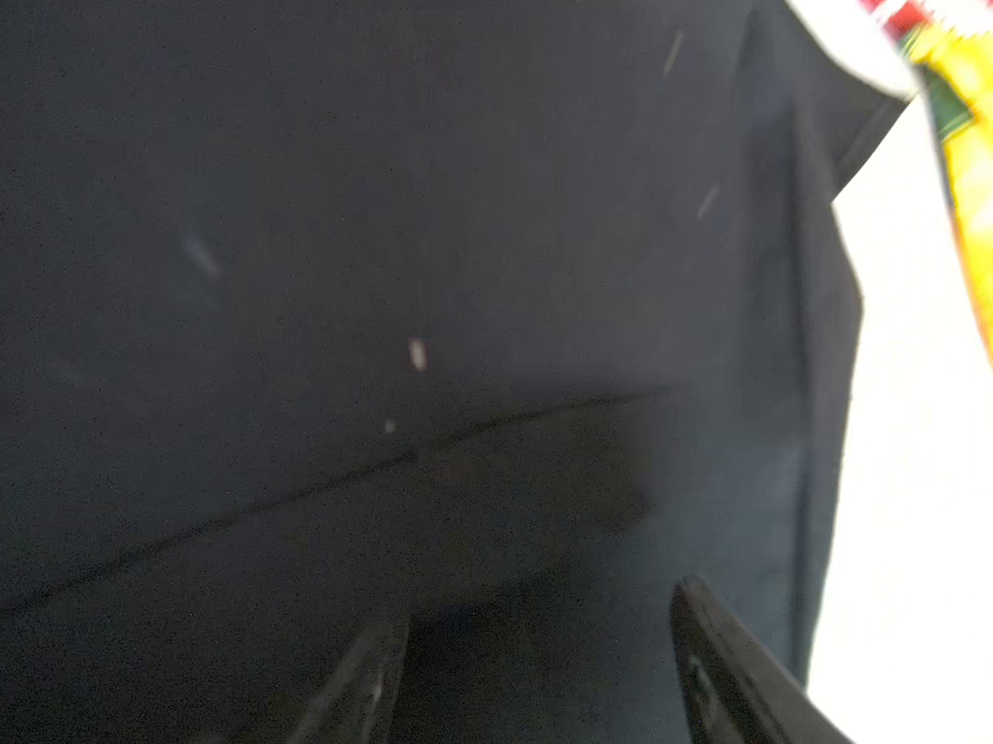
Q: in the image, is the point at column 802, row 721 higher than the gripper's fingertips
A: No.
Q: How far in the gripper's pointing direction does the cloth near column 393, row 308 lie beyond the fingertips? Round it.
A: About 0.06 m.
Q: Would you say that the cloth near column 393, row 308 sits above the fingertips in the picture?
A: Yes.
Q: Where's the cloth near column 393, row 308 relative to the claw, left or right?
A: Left.
